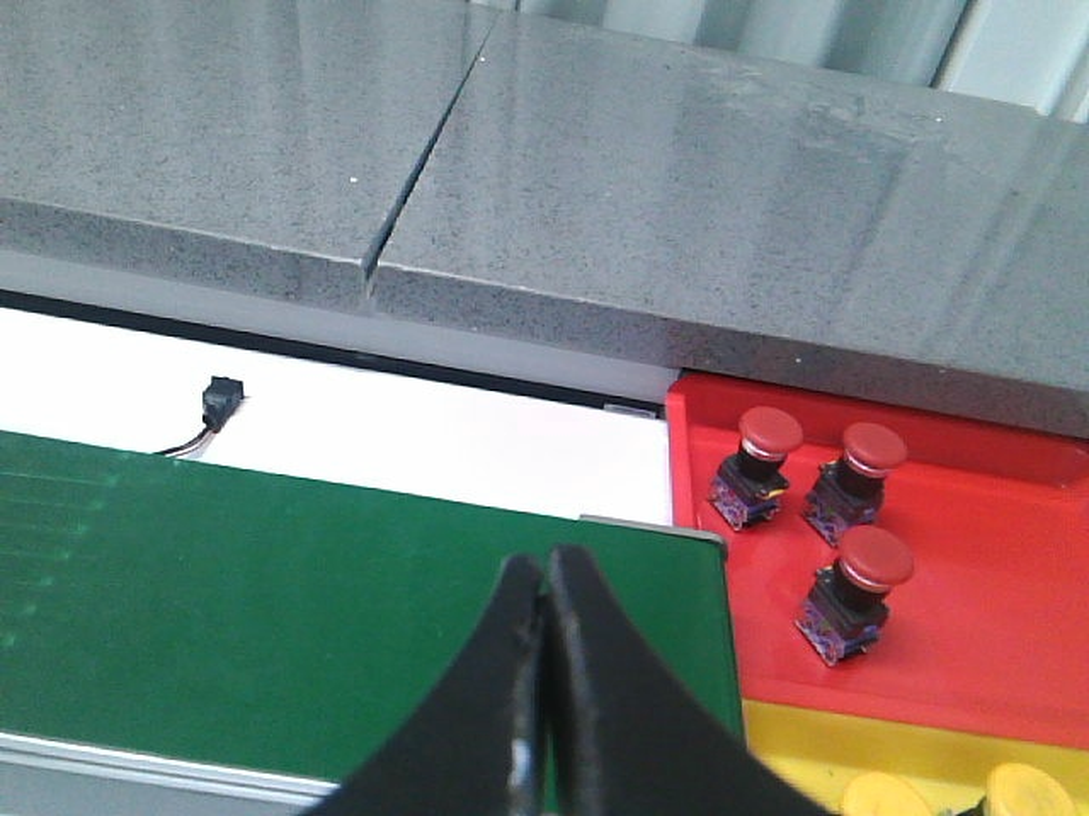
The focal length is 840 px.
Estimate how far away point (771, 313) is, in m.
0.567
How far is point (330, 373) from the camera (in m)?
0.596
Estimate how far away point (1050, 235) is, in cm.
73.6
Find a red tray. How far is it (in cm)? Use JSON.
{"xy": [980, 653], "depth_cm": 48.6}
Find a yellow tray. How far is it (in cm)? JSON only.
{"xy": [819, 748], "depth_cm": 41.8}
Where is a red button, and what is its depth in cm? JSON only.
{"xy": [769, 429], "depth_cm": 49.7}
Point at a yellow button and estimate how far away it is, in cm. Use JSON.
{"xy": [1018, 789], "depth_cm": 34.4}
